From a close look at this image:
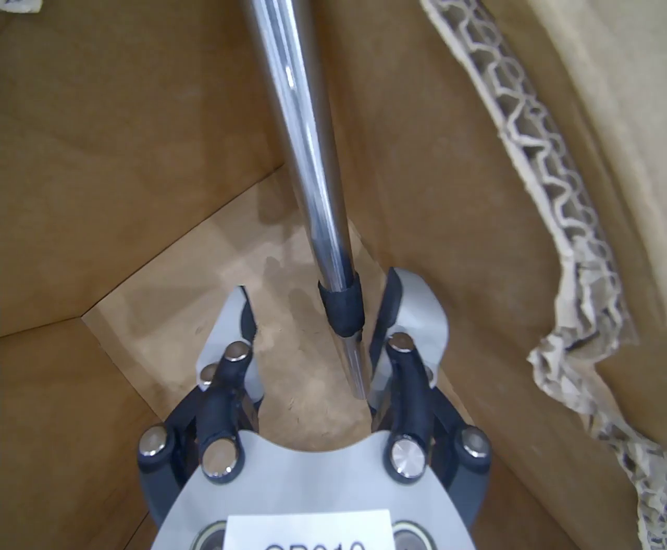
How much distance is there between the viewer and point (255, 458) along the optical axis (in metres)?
0.062

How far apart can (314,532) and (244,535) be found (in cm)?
1.5

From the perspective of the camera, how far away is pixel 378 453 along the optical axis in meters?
0.062

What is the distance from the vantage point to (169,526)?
53mm

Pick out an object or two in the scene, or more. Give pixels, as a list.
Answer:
- black band [341,307]
- shiny metal rod [313,157]

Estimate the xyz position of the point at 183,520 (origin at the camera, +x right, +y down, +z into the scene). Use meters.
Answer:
(-0.030, 0.053, 0.053)

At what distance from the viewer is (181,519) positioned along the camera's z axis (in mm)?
53

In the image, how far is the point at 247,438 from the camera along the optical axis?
0.212 ft

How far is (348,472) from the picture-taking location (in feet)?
0.193

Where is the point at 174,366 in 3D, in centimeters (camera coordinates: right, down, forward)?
(-11.7, 7.2, 20.3)

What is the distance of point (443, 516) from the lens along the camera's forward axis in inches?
2.12

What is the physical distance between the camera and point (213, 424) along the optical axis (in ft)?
0.225
